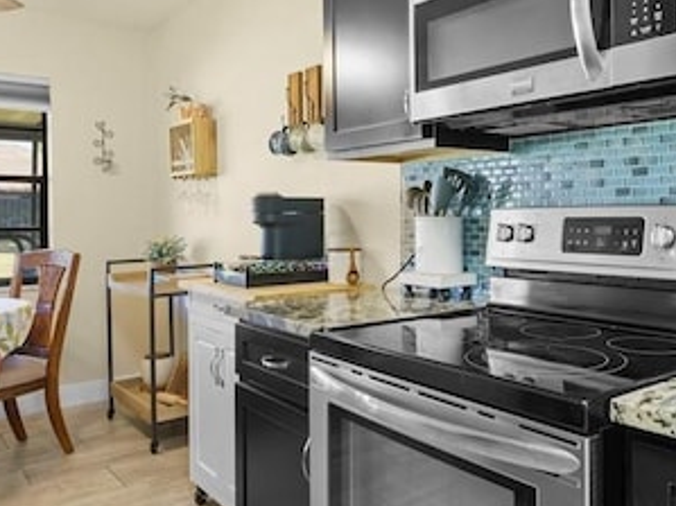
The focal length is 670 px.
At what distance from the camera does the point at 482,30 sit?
56.3 inches

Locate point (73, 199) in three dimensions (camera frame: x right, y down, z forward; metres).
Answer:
(-1.61, -0.35, 4.46)

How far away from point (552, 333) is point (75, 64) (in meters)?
3.86

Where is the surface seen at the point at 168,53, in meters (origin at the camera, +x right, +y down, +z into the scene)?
(-1.04, -1.28, 4.35)

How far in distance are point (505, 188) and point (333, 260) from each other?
36.0 inches

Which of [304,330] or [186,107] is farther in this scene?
[186,107]

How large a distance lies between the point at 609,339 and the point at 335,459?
65 cm

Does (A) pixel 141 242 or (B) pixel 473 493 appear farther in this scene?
(A) pixel 141 242

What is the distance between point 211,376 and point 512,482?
1734mm

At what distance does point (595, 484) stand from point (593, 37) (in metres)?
0.75

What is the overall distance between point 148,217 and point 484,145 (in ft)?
10.9

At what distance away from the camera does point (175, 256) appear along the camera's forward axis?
4034 millimetres

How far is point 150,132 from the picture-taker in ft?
15.3

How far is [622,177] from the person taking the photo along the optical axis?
155cm

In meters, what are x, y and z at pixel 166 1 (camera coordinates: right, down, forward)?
(-0.97, -1.48, 3.97)

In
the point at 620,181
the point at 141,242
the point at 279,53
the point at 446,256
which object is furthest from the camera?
the point at 141,242

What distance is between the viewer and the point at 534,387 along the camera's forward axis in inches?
39.6

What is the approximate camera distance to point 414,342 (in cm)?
141

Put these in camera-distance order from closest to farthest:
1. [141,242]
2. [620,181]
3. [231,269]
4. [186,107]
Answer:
[620,181], [231,269], [186,107], [141,242]

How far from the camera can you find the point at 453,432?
1149mm

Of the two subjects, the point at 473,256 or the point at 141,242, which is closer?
the point at 473,256

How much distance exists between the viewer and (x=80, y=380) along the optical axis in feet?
14.9

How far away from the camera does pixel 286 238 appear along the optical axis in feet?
9.12
